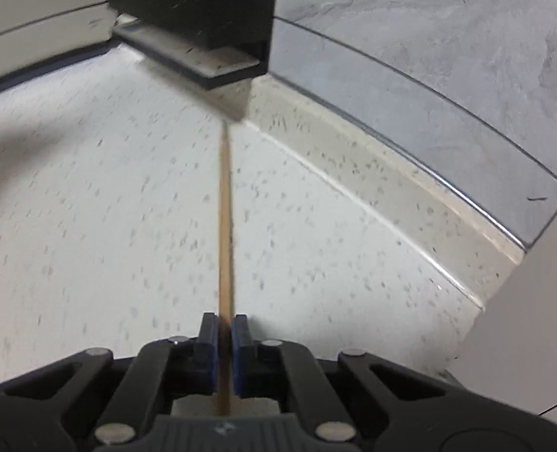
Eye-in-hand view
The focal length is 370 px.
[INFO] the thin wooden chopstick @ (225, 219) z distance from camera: 21.7 centimeters
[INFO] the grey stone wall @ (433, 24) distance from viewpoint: 16.3 centimeters
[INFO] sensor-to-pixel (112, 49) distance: 37.9 centimeters
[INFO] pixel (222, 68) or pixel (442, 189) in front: pixel (442, 189)
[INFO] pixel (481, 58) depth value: 15.4 centimeters
